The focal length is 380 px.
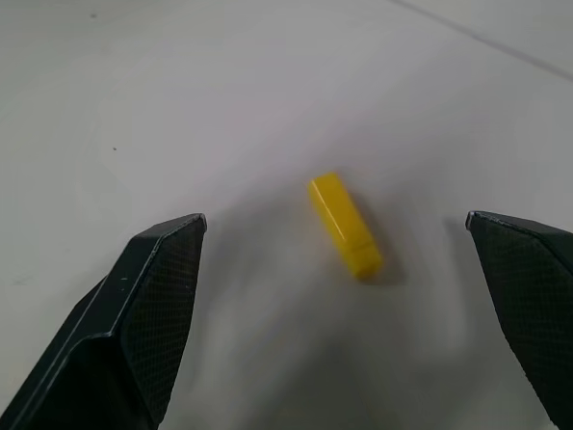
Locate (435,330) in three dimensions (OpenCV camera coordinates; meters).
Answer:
(0.043, 0.033, 0.109)

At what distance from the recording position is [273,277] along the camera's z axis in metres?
0.118

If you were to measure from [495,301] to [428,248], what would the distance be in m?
0.036

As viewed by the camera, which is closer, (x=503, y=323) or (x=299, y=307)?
(x=503, y=323)

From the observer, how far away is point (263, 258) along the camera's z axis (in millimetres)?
121

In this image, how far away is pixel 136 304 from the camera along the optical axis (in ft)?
0.205

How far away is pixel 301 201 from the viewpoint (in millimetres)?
132

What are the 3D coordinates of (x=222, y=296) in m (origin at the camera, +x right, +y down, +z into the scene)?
(-0.019, 0.024, 0.114)

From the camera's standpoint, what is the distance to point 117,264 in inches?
2.70

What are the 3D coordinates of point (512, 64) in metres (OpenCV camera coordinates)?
(0.108, -0.072, 0.180)

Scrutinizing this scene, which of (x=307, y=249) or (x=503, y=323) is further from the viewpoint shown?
(x=307, y=249)

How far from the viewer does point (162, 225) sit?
0.301 feet

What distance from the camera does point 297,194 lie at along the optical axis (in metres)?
0.134

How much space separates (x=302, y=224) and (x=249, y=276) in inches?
0.99

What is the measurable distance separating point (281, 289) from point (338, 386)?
3.1 centimetres

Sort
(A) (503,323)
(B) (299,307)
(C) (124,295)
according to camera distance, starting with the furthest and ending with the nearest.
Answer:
(B) (299,307) > (A) (503,323) > (C) (124,295)

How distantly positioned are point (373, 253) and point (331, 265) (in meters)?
0.013

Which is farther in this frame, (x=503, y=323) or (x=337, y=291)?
(x=337, y=291)

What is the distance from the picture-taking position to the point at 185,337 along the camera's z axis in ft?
0.274

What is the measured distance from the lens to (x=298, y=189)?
13.5cm

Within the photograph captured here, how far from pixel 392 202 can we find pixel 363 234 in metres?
0.021

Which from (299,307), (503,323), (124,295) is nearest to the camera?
(124,295)
